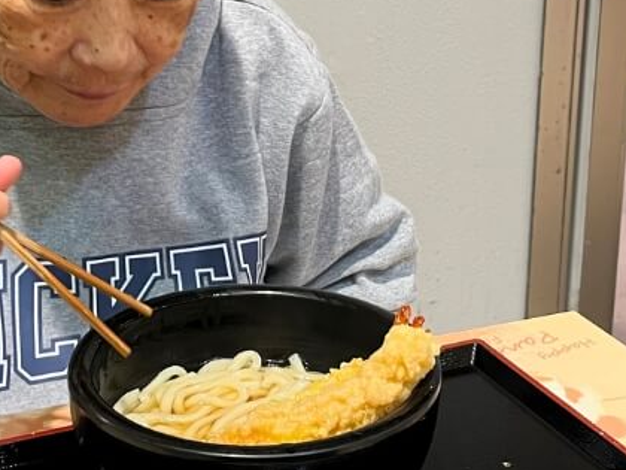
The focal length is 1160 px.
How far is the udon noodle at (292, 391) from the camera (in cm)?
85.9
